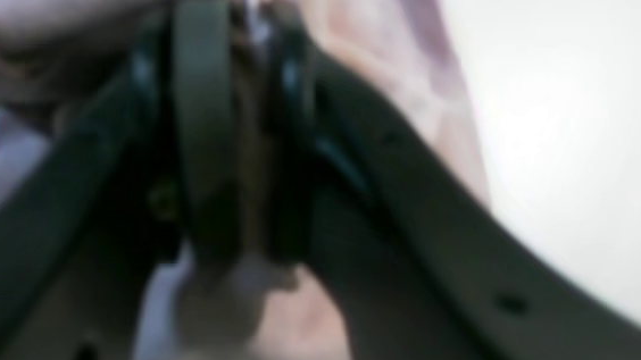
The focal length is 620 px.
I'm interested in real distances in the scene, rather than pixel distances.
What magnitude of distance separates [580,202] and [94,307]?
8.20 inches

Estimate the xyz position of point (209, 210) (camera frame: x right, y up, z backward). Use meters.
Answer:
(-0.017, -0.004, -0.095)

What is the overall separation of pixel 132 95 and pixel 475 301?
56 mm

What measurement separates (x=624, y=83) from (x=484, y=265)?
21.4 centimetres

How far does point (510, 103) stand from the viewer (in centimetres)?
23.6

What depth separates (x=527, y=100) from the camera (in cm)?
23.8

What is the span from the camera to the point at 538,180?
0.240 meters

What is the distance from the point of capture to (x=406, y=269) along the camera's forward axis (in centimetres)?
7.0

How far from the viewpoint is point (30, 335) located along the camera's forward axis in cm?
5.7

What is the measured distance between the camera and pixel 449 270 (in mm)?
65

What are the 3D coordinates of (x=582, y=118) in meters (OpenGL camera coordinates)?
(0.097, 0.024, -0.245)

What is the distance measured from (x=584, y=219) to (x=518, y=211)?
2.7cm

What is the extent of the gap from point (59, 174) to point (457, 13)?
0.186 meters

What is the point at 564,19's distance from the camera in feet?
0.797

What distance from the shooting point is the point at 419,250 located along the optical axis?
0.223 ft

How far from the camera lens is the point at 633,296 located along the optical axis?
0.251 meters

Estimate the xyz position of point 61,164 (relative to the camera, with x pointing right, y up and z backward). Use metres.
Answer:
(-0.033, 0.002, -0.077)
